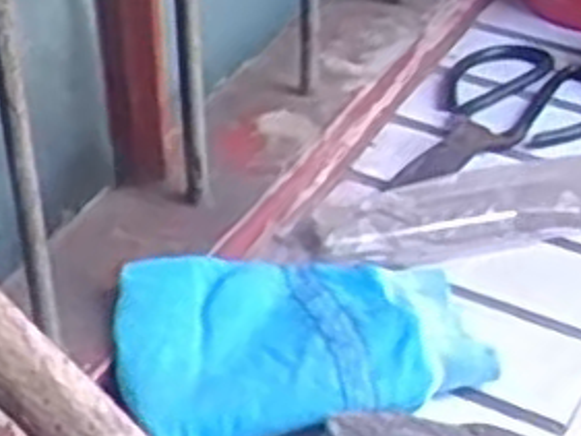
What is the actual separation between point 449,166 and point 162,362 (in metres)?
0.246

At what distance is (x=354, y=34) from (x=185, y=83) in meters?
0.221

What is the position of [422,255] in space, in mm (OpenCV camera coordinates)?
(73, 21, 688)

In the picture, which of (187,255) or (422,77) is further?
(422,77)

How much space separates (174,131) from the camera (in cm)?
65.5

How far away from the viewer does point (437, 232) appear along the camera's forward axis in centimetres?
68.8

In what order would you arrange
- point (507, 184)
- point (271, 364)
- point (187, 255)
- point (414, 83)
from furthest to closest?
point (414, 83), point (507, 184), point (187, 255), point (271, 364)

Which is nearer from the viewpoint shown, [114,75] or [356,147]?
[114,75]

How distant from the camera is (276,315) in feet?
2.018

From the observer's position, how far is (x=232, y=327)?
597mm

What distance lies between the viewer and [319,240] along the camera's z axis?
68.1 cm

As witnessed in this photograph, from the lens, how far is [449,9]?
0.859 meters

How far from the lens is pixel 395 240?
68.3 cm

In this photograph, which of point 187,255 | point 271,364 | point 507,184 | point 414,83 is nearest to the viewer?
point 271,364

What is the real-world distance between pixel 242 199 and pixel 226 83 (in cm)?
12.8

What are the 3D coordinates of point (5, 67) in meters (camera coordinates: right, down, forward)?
(-0.113, -0.060, 0.479)

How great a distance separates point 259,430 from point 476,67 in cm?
37.8

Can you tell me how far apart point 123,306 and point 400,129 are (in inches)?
10.70

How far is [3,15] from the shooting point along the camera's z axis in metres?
0.465

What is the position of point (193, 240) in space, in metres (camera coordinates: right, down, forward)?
(-0.051, 0.012, 0.638)

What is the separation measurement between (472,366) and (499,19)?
37.6cm

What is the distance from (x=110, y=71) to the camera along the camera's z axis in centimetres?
65.1
